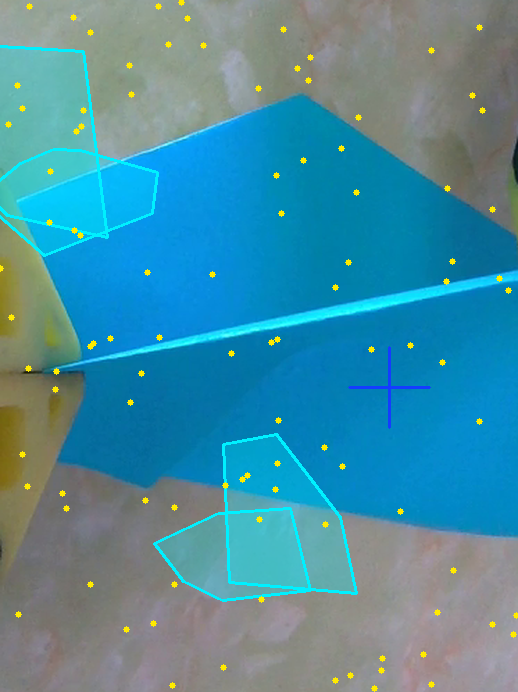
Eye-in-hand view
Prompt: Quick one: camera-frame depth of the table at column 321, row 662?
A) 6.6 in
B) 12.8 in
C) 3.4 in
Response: A

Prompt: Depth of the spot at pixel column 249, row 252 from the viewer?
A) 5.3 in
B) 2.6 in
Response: A

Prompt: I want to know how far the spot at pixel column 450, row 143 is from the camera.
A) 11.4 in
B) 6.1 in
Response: B

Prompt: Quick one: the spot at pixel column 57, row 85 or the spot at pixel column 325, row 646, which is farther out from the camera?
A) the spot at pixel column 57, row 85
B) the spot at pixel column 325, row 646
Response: B

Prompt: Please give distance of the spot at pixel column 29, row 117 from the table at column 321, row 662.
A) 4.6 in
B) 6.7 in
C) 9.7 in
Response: B

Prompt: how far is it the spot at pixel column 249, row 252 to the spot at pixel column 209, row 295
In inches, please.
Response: 0.6 in.

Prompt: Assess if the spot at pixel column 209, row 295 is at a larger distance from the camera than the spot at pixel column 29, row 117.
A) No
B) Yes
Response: B

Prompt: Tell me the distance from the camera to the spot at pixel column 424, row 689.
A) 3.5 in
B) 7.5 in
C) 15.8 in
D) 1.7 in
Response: B

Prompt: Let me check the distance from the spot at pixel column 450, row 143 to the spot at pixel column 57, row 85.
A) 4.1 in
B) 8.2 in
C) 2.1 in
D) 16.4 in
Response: A

